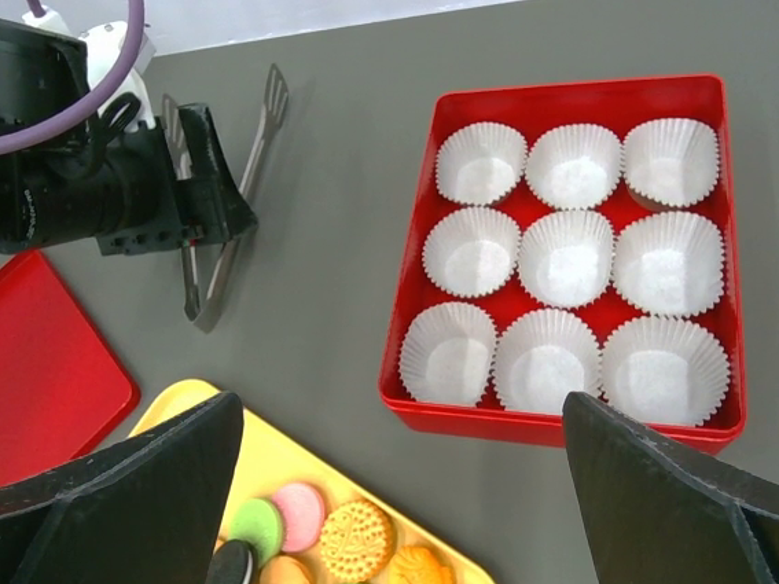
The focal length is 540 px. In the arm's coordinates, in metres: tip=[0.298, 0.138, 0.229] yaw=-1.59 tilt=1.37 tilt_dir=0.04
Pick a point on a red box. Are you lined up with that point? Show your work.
Red box: at (580, 91)
Where the gripper would land, going straight down: (495, 523)
Offset right in the picture: about 0.090 m
Offset up in the picture: about 0.291 m
Picture right, in the arm's axes = (cos(yaw), sin(yaw)) = (cos(-1.59), sin(-1.59)) = (-0.019, -1.000)
Picture up, in the arm's axes = (-sin(yaw), cos(yaw)) = (1.000, -0.019)
Move = offset right * picture right + offset up * picture up = 0.090 * (-0.019, -1.000) + 0.291 * (1.000, -0.019) = (0.289, -0.096) m
Target = tip + move = (0.298, 0.138) + (0.289, -0.096) = (0.587, 0.042) m
Distance to move = sqrt(0.289^2 + (-0.096)^2) = 0.305 m
Lined up (within 0.02 m)? 0.305 >= 0.02, so no
